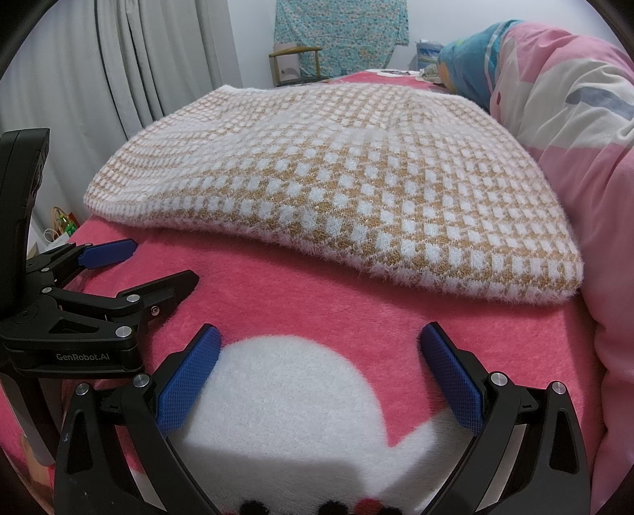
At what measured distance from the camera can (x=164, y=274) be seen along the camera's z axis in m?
0.137

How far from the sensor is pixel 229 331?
0.359 feet

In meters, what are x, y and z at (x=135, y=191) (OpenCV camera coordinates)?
(-0.170, -0.064, 0.176)

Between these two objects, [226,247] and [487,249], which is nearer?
[487,249]

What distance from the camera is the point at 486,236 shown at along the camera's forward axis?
0.104 m

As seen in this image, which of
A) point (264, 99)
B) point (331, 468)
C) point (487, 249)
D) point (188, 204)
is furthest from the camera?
point (264, 99)

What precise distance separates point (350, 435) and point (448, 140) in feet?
0.643

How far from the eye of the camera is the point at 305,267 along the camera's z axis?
12.5 centimetres

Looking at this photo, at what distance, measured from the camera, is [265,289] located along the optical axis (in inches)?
4.73

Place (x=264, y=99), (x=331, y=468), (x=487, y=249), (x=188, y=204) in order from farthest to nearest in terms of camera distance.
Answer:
(x=264, y=99)
(x=188, y=204)
(x=487, y=249)
(x=331, y=468)

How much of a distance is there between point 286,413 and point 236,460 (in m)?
0.030

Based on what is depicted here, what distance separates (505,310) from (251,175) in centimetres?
15.7

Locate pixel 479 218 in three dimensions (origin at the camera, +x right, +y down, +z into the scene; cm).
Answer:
(9.0, -2.3, 11.3)

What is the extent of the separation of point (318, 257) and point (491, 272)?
0.283 ft

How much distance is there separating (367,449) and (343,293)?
0.236 feet

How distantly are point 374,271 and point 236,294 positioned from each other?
0.070 meters

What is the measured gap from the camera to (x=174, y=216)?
0.142 meters

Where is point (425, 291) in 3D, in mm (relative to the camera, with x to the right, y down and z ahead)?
(54, 16, 112)

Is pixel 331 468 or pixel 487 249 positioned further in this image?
pixel 487 249

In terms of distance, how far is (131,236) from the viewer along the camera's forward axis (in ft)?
0.583

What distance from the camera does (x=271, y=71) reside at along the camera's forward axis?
202.6 cm

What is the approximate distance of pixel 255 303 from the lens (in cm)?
11.6
